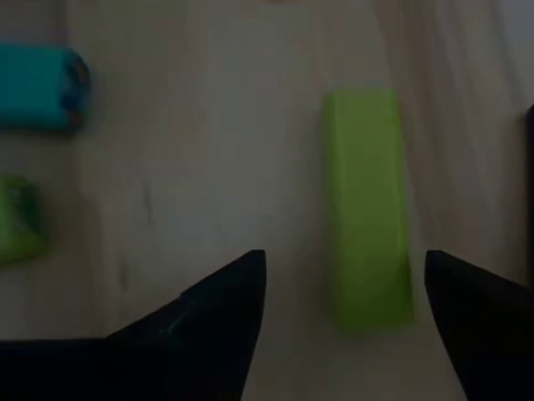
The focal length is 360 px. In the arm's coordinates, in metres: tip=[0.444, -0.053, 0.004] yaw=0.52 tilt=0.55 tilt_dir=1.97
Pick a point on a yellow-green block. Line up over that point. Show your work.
Yellow-green block: pixel (368, 207)
Where the gripper would land: (348, 263)
Gap right in the picture ≈ 0.006 m
Gap up in the picture ≈ 0.017 m
Picture right, in the arm's axes = (cos(yaw), sin(yaw)) = (cos(0.52), sin(0.52)) = (0.868, 0.497)
Picture up, in the arm's axes = (-sin(yaw), cos(yaw)) = (-0.497, 0.868)
Move = gap right × picture right + gap up × picture up = 0.006 × (0.868, 0.497) + 0.017 × (-0.497, 0.868) = (-0.003, 0.018) m
Goal = tip + move = (0.444, -0.053) + (-0.003, 0.018) = (0.441, -0.035) m
Length of the move = √((-0.003)² + 0.018²) = 0.018 m
Lined up to begin with (within 0.02 m)? 0.018 < 0.02, so yes
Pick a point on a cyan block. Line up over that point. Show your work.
Cyan block: pixel (16, 84)
Where the gripper would land: (348, 263)
Gap right in the picture ≈ -0.102 m
Gap up in the picture ≈ 0.054 m
Picture right, in the arm's axes = (cos(yaw), sin(yaw)) = (cos(0.52), sin(0.52)) = (0.868, 0.497)
Picture up, in the arm's axes = (-sin(yaw), cos(yaw)) = (-0.497, 0.868)
Move = gap right × picture right + gap up × picture up = -0.102 × (0.868, 0.497) + 0.054 × (-0.497, 0.868) = (-0.115, -0.004) m
Goal = tip + move = (0.444, -0.053) + (-0.115, -0.004) = (0.329, -0.057) m
Length of the move = √((-0.115)² + (-0.004)²) = 0.115 m
Lined up to begin with (within 0.02 m)? 0.115 ≥ 0.02, so no
